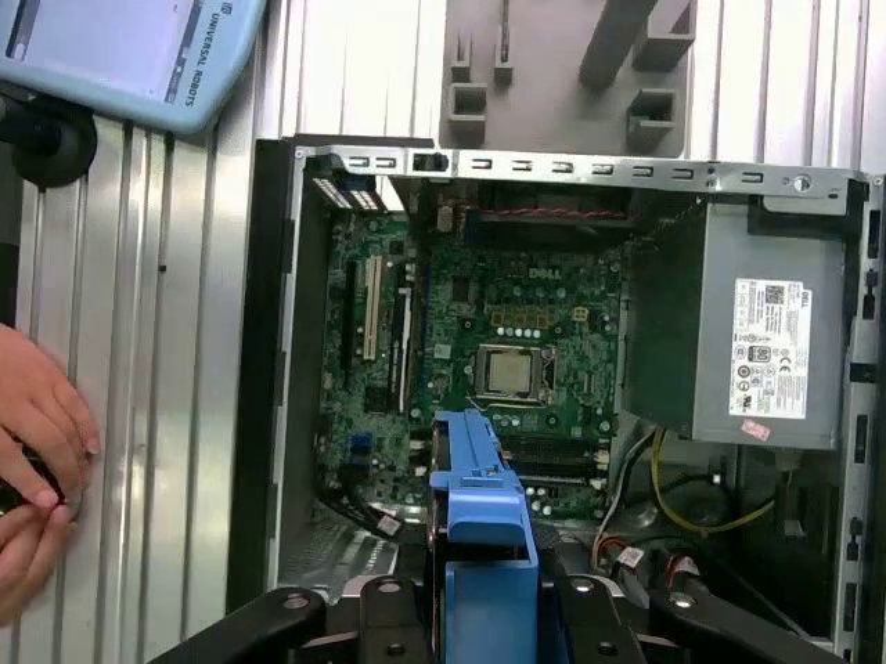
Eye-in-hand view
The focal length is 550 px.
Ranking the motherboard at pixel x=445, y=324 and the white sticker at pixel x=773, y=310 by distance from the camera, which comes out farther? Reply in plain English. The motherboard is the more distant one.
